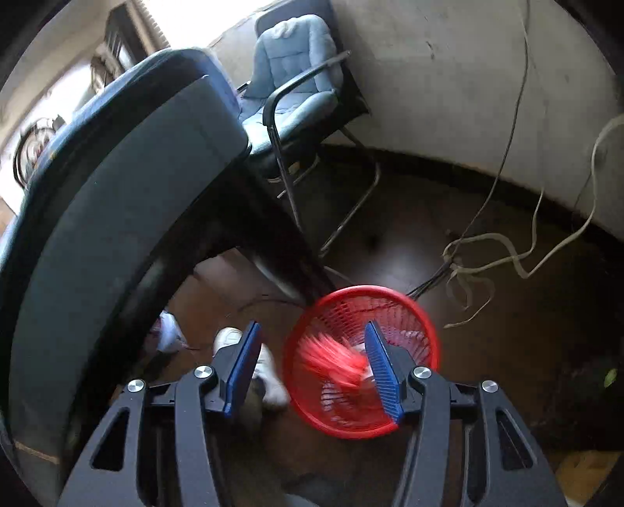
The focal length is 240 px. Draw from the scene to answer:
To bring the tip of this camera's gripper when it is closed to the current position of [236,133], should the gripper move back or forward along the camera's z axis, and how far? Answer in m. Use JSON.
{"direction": "forward", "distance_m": 0.031}

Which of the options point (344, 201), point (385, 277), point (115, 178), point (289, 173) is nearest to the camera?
point (115, 178)

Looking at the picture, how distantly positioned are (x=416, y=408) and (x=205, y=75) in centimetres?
22.4

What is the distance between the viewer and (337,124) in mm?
652

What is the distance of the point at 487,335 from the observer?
54.1 cm

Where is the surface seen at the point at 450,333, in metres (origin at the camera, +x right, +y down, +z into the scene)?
(0.400, 0.196, 0.598)

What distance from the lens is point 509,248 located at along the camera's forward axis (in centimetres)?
62.8

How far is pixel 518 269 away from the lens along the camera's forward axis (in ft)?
1.903

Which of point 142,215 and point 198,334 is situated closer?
point 142,215

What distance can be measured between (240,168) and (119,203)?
0.100 metres

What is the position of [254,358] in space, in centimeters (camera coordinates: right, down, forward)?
(-2.6, 4.1, 9.8)

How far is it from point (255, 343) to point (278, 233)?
16.9cm

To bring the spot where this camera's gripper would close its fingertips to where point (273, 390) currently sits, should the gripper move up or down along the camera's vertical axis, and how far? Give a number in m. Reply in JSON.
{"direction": "down", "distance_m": 0.333}

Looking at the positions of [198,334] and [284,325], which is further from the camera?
[198,334]

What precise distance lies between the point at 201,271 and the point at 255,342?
3.908 feet

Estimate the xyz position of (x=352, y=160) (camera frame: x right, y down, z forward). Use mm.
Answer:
(197, -538, 1124)

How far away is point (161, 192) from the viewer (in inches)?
5.29

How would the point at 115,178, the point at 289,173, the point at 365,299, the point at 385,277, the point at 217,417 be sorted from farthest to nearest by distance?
the point at 385,277 > the point at 289,173 > the point at 365,299 > the point at 115,178 > the point at 217,417

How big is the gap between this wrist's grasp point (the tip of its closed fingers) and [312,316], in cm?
20.6

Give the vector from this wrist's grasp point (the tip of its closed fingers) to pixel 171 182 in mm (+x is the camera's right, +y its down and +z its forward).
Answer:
(-99, -94, 8)

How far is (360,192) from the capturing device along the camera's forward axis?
1024 mm

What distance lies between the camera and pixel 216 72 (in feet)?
0.442

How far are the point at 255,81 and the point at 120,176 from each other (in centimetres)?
96.5

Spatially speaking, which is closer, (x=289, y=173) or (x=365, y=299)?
(x=365, y=299)

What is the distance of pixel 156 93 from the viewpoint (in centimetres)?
10.0

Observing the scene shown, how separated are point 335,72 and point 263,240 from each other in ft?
2.041

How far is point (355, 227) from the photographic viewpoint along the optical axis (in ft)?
3.062
